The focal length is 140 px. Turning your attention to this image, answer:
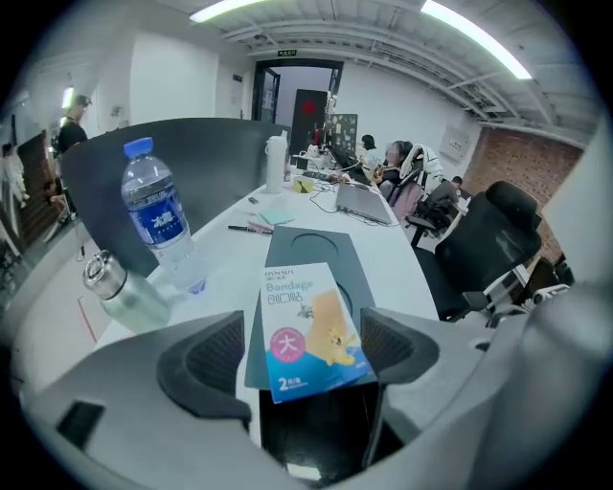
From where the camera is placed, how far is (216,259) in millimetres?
265

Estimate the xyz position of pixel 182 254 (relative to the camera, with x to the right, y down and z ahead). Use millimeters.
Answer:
(-165, 14, 156)

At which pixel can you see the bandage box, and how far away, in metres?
[309,329], 0.121 metres

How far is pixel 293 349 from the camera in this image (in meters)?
0.106

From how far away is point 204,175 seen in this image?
0.850 feet

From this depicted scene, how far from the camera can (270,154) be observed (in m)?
0.440

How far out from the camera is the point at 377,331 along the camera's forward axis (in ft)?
0.213

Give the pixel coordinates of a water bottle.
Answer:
[154, 213]

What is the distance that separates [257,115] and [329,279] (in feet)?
12.846

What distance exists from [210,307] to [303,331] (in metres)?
0.170

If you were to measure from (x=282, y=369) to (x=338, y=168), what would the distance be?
115.0 cm

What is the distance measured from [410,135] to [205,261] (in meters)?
3.658

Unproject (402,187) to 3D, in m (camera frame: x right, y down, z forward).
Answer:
(0.828, -0.493, 1.080)

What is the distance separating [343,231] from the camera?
41.1 cm

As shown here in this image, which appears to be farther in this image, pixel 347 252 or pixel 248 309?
pixel 347 252

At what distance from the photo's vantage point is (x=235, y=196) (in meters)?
0.404

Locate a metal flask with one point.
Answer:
[119, 293]

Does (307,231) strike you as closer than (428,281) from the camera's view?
Yes

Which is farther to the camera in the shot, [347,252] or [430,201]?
[430,201]

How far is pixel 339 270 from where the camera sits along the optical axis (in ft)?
0.682
